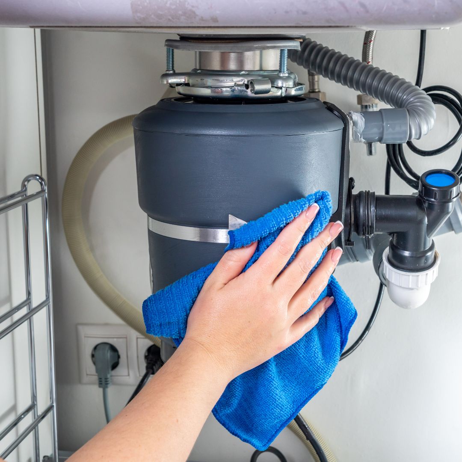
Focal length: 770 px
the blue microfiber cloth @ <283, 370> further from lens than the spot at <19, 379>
no
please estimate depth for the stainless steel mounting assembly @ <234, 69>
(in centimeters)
It's roughly 71.4cm from the lens.
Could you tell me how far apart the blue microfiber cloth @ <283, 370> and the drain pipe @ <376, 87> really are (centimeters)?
It's about 31.4cm.
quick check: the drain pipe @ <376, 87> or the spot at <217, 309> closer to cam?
The spot at <217, 309> is closer.
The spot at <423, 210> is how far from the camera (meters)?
0.756m from the camera.
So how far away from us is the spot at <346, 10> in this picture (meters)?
0.564m or so.
